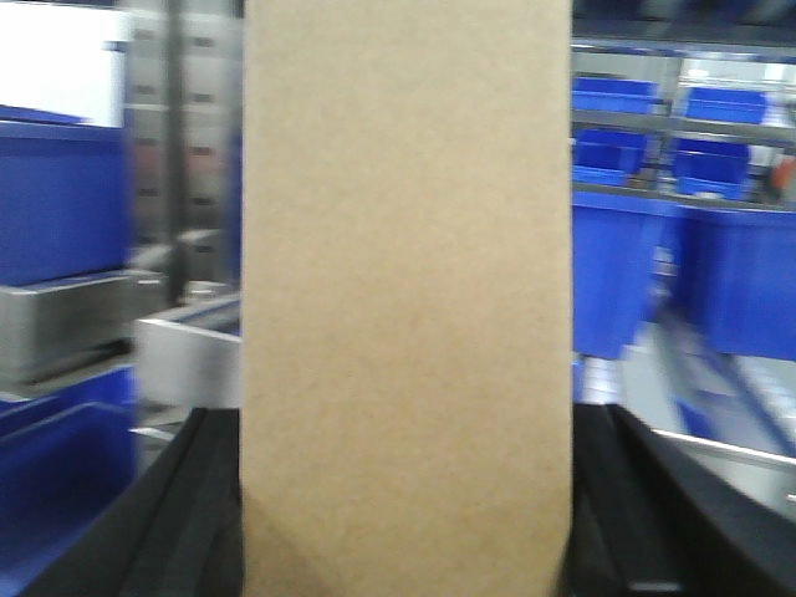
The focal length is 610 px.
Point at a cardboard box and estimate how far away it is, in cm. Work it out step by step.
Pixel: (409, 275)
Edges: (244, 298), (570, 298)
Span in pixels = 570 − 244 = 326 px
Real span ≈ 4.7 cm
Distance = focal length × real span ÷ span in pixels = 610 × 4.7 ÷ 326 = 8.8 cm
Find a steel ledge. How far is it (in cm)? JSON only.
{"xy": [75, 323], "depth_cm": 61.0}
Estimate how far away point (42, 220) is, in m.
0.593
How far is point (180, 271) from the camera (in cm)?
66.7
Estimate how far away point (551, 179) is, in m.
0.089
